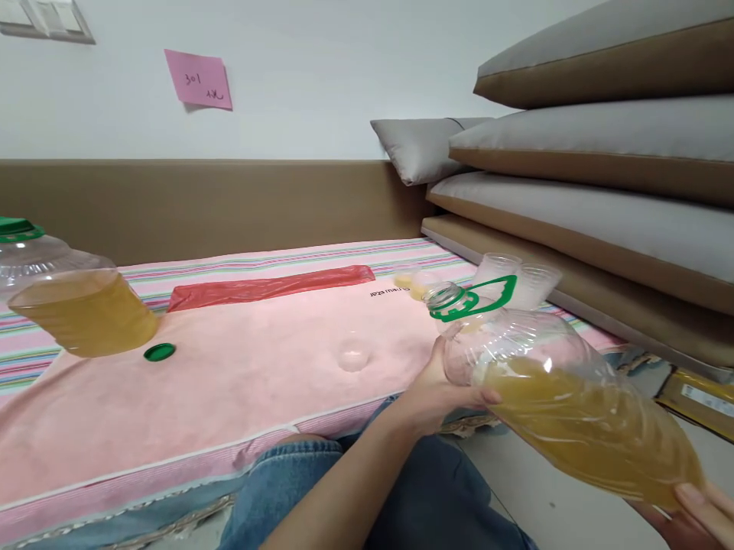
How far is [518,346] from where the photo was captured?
20.7cm

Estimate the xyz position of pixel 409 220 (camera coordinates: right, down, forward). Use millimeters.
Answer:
(162, -276, 951)

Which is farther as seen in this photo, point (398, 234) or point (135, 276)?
point (398, 234)

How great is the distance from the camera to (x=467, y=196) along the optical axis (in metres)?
0.702

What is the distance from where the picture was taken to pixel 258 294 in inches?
22.73

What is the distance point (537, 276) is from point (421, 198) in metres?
0.638

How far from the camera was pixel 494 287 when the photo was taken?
0.485 metres

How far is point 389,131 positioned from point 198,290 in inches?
32.13

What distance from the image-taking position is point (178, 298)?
531mm

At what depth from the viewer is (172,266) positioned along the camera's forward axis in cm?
72.1

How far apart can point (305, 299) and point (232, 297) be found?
17.0cm

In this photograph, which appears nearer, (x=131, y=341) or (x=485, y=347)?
(x=485, y=347)

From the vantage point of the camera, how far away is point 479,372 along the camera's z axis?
0.213m

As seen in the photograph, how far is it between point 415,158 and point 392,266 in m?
0.434

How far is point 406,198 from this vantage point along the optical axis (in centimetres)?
91.5

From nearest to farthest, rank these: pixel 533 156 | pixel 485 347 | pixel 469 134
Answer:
pixel 485 347
pixel 533 156
pixel 469 134

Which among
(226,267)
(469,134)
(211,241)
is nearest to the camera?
(469,134)

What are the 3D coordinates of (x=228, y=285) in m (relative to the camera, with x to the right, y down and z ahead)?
(-0.345, 0.035, 0.590)

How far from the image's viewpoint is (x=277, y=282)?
61.1cm

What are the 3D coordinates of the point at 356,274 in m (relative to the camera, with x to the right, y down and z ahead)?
(-0.030, 0.000, 0.646)

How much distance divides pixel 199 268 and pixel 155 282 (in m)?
0.122

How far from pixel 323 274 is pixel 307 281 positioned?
49 mm
